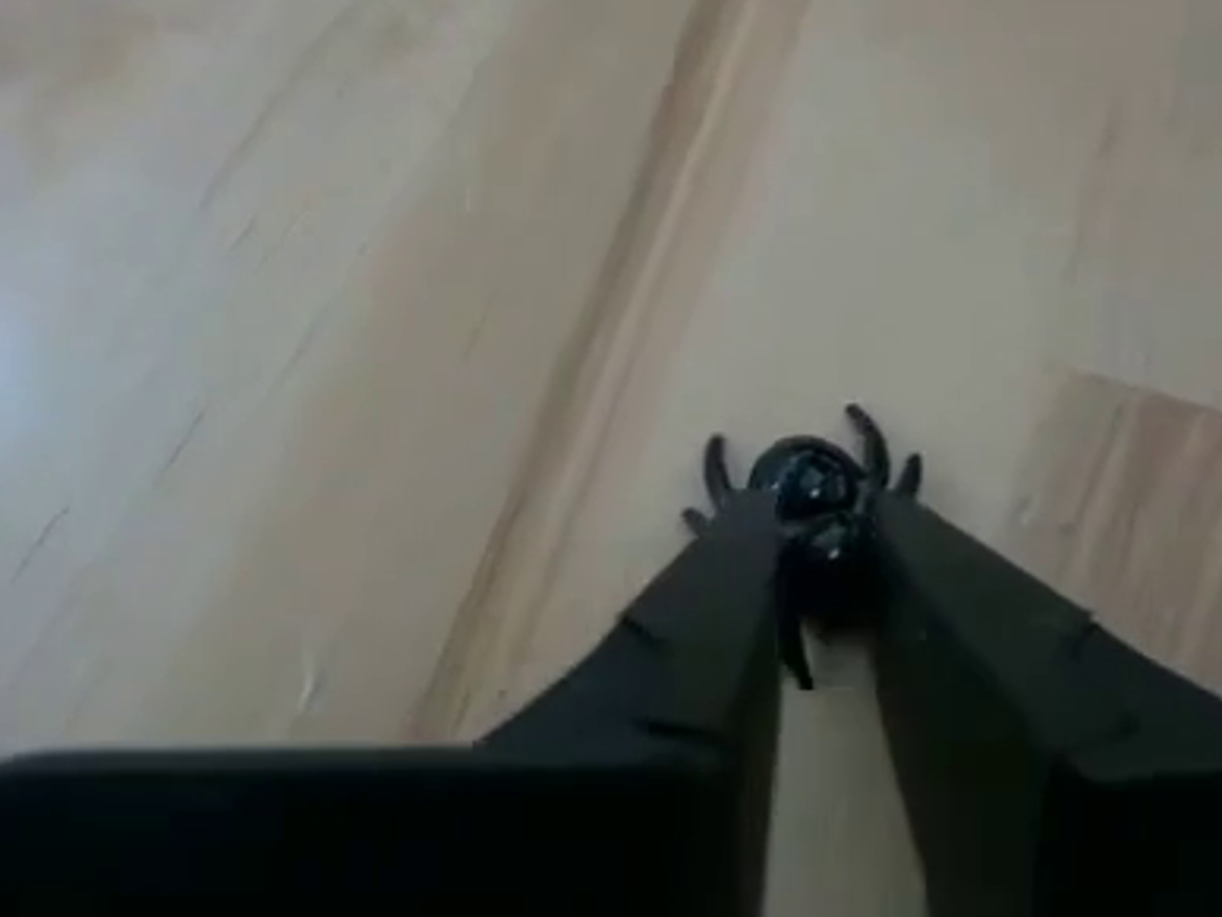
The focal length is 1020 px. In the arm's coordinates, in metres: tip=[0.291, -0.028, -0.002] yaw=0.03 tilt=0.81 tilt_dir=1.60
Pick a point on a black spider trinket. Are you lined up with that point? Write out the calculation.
Black spider trinket: pixel (814, 483)
Going straight down, the gripper lands at: (823, 556)
Error right in the picture ≈ -0.001 m
Error up in the picture ≈ 0.008 m
Picture right, in the arm's axes = (cos(yaw), sin(yaw)) = (cos(0.03), sin(0.03)) = (1.000, 0.030)
Picture up, in the arm's axes = (-sin(yaw), cos(yaw)) = (-0.030, 1.000)
Move = error right × picture right + error up × picture up = -0.001 × (1.000, 0.030) + 0.008 × (-0.030, 1.000) = (-0.001, 0.008) m
New position = tip + move = (0.291, -0.028) + (-0.001, 0.008) = (0.290, -0.020) m
Length of the move = √((-0.001)² + 0.008²) = 0.008 m
Lined up (within 0.02 m)? 0.008 < 0.02, so yes
